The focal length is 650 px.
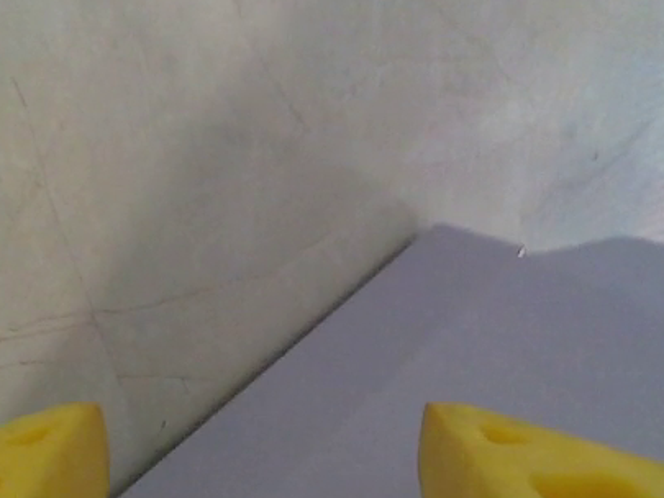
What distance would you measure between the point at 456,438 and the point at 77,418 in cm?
4.8

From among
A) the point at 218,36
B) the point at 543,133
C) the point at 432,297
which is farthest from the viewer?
the point at 543,133

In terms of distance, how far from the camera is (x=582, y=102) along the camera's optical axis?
22.7 centimetres

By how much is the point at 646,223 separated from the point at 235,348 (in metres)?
0.268

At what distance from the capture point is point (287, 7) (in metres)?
0.116

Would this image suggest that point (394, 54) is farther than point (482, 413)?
Yes

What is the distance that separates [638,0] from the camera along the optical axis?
0.224 meters

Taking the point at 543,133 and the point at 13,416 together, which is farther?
the point at 543,133

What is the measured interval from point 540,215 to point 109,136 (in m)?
0.181

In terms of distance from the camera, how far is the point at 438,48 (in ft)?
0.509

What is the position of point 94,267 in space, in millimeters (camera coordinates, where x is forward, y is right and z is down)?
(111, -42, 3)

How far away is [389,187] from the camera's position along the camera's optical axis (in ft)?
0.544

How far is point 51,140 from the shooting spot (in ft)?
0.309

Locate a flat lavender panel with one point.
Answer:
(481, 331)

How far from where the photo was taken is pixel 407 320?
0.161 m

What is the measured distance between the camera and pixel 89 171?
0.333ft

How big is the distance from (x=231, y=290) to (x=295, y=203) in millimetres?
24

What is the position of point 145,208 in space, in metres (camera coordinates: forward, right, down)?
(0.113, -0.034, -0.007)
